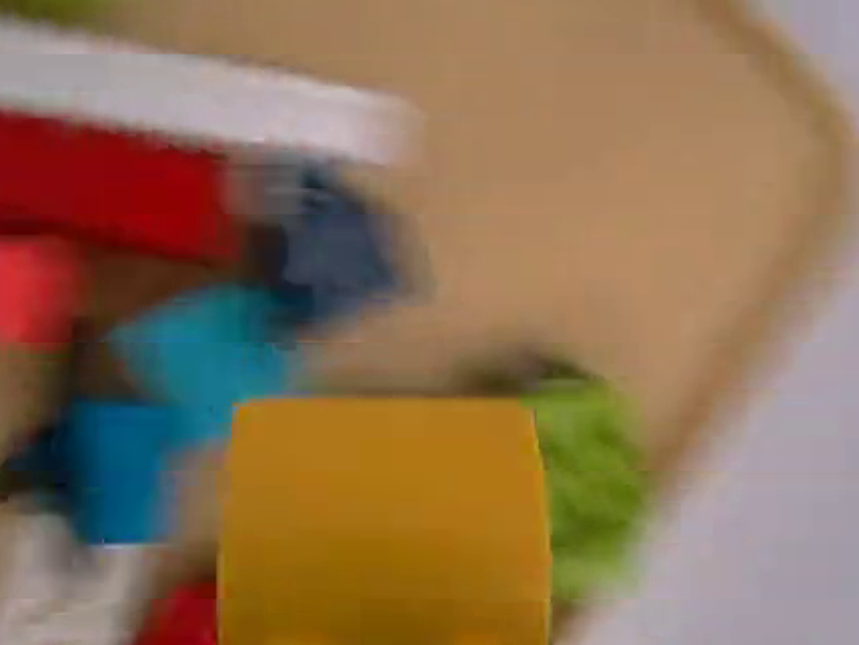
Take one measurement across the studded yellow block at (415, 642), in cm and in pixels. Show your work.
Physical size: about 3.2 cm
Edge pixels: (221, 642), (545, 642)
Size in the image = 545 - 221 = 324 px
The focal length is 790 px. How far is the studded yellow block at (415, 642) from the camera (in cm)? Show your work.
Depth = focal length * physical size / size in the image = 790 * 3.2 / 324 = 7.8 cm
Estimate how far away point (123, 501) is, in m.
0.186
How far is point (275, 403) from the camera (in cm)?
9.1
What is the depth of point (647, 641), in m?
0.244
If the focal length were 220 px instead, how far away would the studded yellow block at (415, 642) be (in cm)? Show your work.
Depth = focal length * physical size / size in the image = 220 * 3.2 / 324 = 2.2 cm
